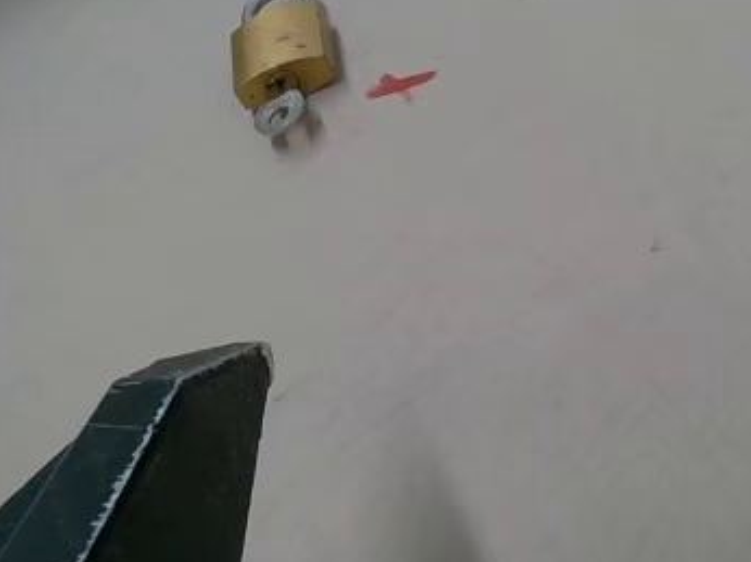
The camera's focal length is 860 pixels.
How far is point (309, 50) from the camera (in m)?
0.208
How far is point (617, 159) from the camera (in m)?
0.179
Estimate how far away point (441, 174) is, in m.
0.191
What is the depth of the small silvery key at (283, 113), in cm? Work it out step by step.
Actual size ≈ 1.4 cm
Edge pixels: (259, 129), (306, 98)
Size in pixels = √((306 - 259)² + (129 - 98)²) = 56 px
Distance = focal length · actual size / size in pixels = 860 · 1.4 / 56 = 21.5 cm
